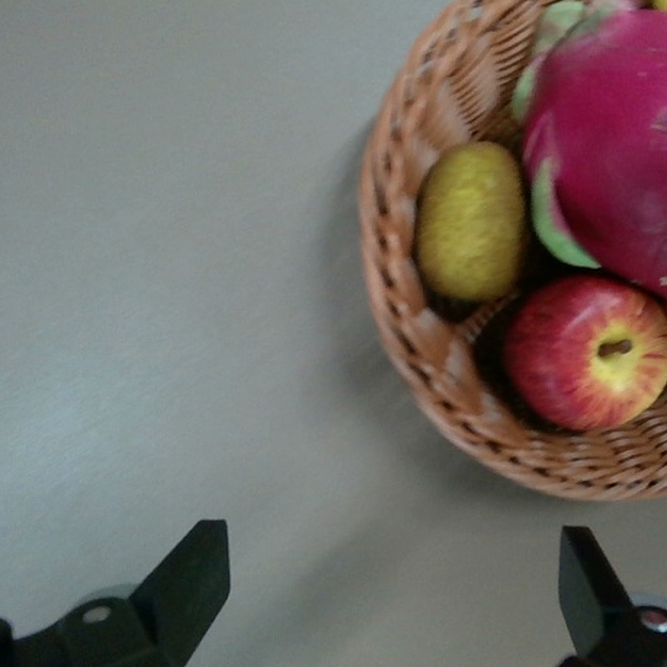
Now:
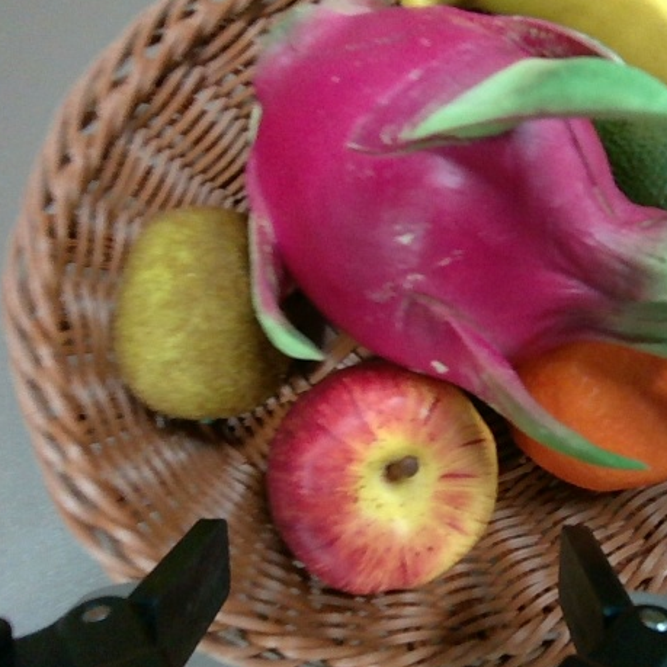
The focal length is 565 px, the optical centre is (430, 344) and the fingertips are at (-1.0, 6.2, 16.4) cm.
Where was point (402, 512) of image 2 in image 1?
[614, 376]
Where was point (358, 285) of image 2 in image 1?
[636, 221]
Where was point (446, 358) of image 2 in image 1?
out of view
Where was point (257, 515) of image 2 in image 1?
[474, 372]
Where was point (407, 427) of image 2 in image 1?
[627, 320]
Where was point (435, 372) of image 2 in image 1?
[656, 285]
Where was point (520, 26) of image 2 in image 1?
out of view
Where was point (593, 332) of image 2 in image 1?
out of view
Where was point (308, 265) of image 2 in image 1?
[589, 202]
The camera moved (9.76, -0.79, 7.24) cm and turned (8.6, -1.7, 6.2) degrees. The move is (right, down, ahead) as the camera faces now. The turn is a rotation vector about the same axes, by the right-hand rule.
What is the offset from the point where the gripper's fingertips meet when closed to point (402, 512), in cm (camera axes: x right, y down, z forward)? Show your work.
Same point in image 1: (614, 376)
Lens distortion: small
Corrected for the turn = (614, 376) rotated by (-8.6, 1.7, -6.2) degrees = (643, 441)
Parallax in x = 643 − 402 = 241 px
Pixels from centre = 643 − 430 = 213 px
Depth = (focal length × move right − pixels from centre × move ahead) ÷ parallax = (565 × 9.76 − 213 × 7.24) ÷ 241 = (5514.4 − 1542.12) ÷ 241 = 3972.28 ÷ 241 = 16.5 cm
Right of the camera = (x − centre x) × depth ÷ focal length = (402 − 430) × 16.5 ÷ 565 = -0.8 cm
Down from the camera = (y − centre y) × depth ÷ focal length = (512 − 344) × 16.5 ÷ 565 = 4.9 cm
From the fingertips = (right, down, depth) − fingertips = (-0.8, 4.9, 16.5) − (-1.0, 6.2, 16.4) = (0.2, -1.3, 0.1) cm
Between the fingers? maybe
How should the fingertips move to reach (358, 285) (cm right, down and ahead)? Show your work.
Same point in image 1: (636, 221)
Lens distortion: small
Corrected for the turn = (636, 221) rotated by (-8.6, 1.7, -6.2) degrees = (640, 285)
Parallax in x = 640 − 358 = 282 px
Pixels from centre = 640 − 430 = 210 px
Depth = (focal length × move right − pixels from centre × move ahead) ÷ parallax = (565 × 9.76 − 210 × 7.24) ÷ 282 = (5514.4 − 1520.4) ÷ 282 = 3994 ÷ 282 = 14.2 cm
Right of the camera = (x − centre x) × depth ÷ focal length = (358 − 430) × 14.2 ÷ 565 = -1.8 cm
Down from the camera = (y − centre y) × depth ÷ focal length = (285 − 344) × 14.2 ÷ 565 = -1.5 cm
From the fingertips = (right, down, depth) − fingertips = (-1.8, -1.5, 14.2) − (-1.0, 6.2, 16.4) = (-0.8, -7.7, -2.2) cm
Between the fingers? no
